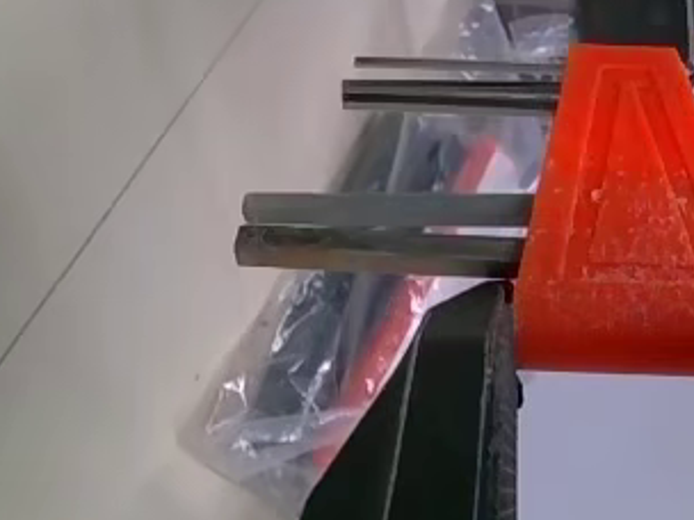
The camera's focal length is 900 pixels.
Please estimate how far point (236, 363) lies from the block near (638, 217). (Unit: inches) Digits only. 9.9
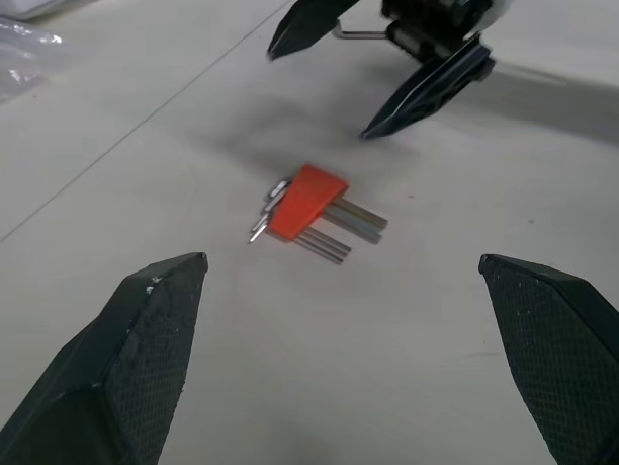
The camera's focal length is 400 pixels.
Please estimate how far point (295, 7) lies from point (332, 189). (Unit: inches) Digits only. 4.1
